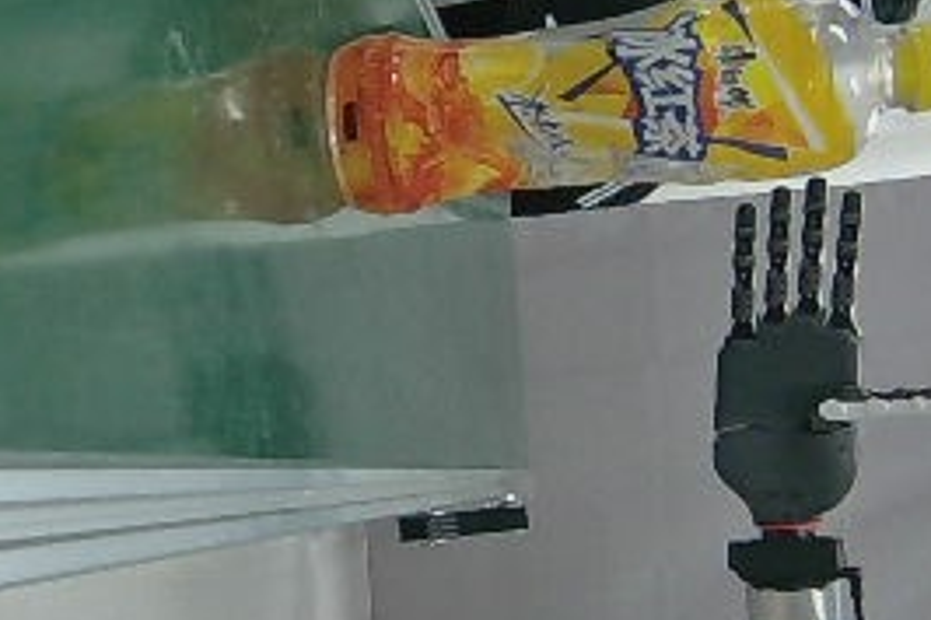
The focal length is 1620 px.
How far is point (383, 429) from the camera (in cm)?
64.2
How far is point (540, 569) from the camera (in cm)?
162.4
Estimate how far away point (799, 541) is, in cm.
123.0
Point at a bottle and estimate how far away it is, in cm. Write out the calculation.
Pixel: (761, 85)
Opposite edges: (640, 14), (654, 178)
Span in the image = sqrt((654 - 640)**2 + (178 - 14)**2) = 165 px
Physical span ~ 5.9 cm
Depth = focal length * physical span / span in the image = 1620 * 5.9 / 165 = 57.9 cm
